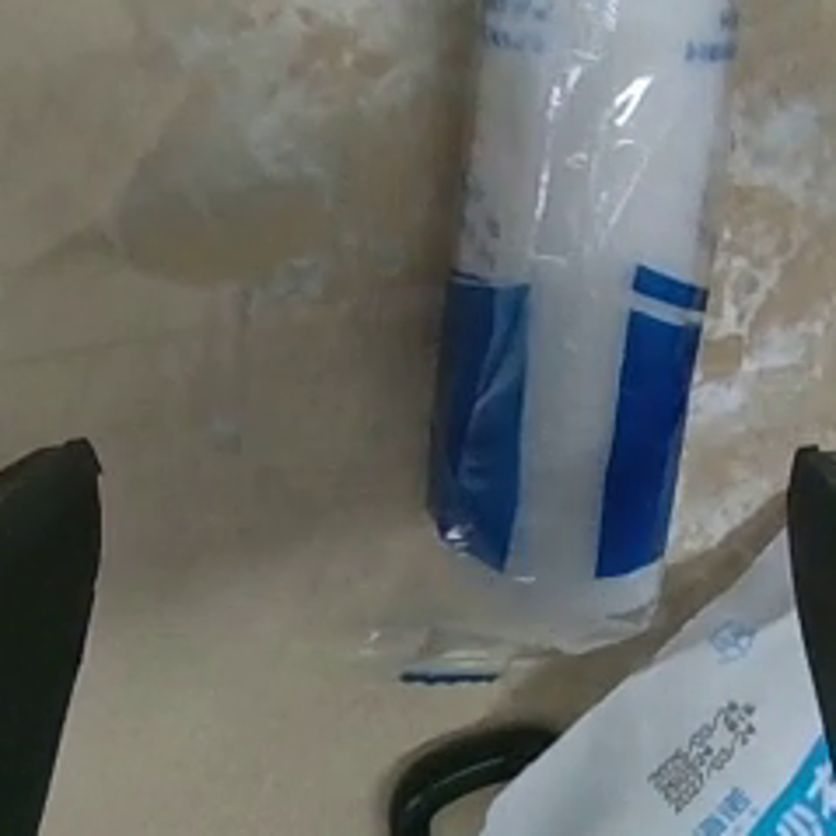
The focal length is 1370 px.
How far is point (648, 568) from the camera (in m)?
0.173
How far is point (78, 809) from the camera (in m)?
0.188
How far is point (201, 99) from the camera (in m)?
0.170
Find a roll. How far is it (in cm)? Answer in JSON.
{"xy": [582, 295], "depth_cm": 15.9}
